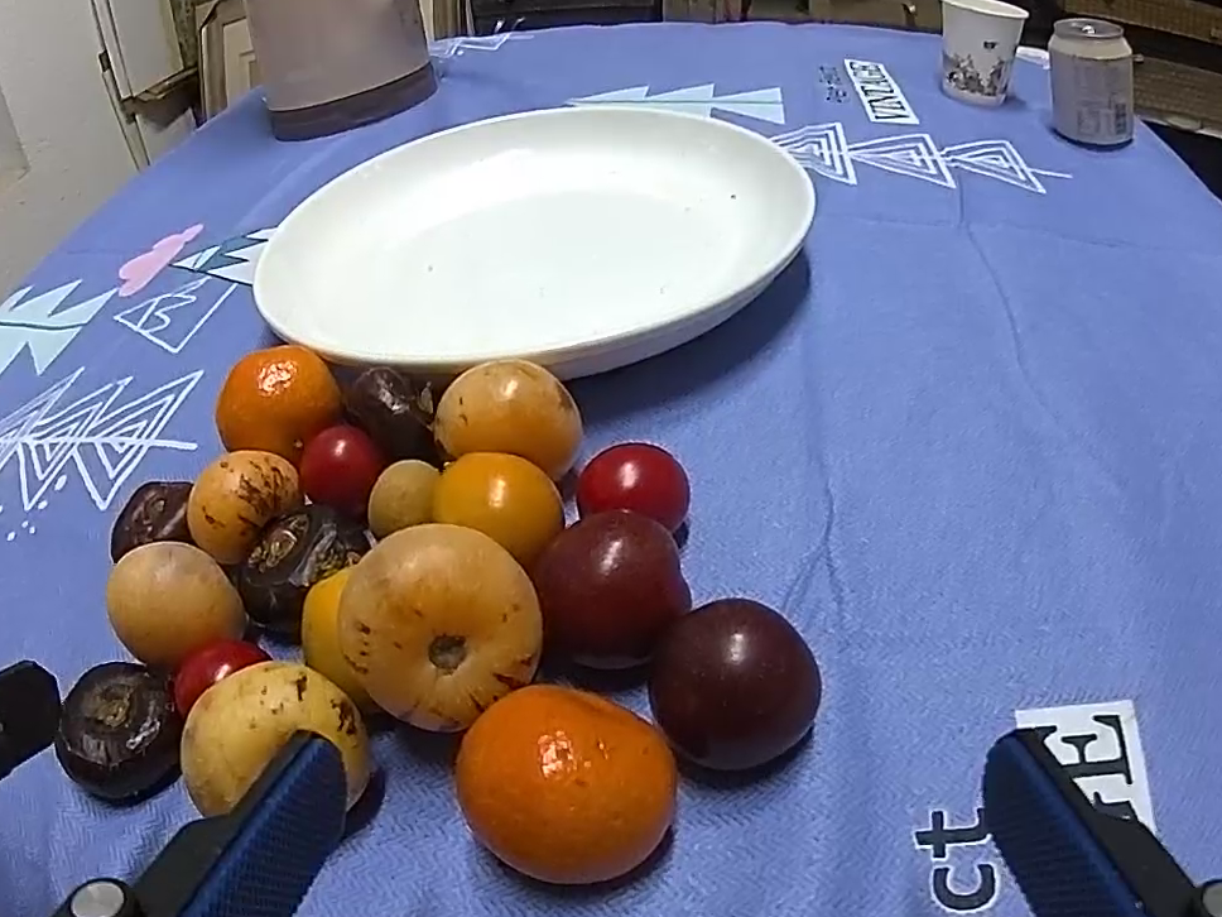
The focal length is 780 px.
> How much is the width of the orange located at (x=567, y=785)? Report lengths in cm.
4.7 cm
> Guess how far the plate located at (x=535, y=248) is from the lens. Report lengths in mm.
353 mm
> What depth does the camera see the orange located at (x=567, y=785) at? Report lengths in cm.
14.3 cm
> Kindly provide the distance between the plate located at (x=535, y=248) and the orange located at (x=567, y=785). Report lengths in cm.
28.1 cm
